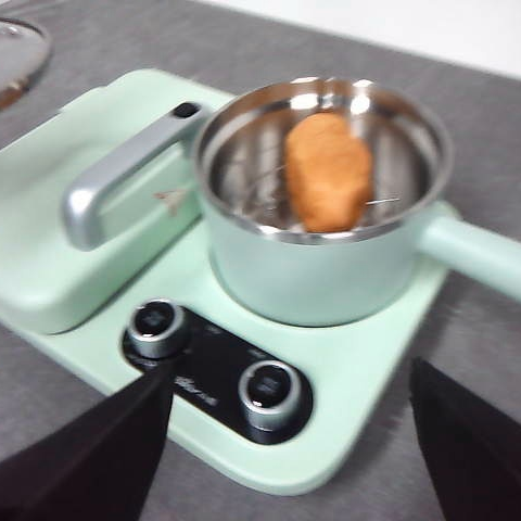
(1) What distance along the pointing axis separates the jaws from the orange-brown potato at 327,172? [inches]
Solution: That'd be 7.4 inches.
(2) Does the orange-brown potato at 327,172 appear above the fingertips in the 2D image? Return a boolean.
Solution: True.
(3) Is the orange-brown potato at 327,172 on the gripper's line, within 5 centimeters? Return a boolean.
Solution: True
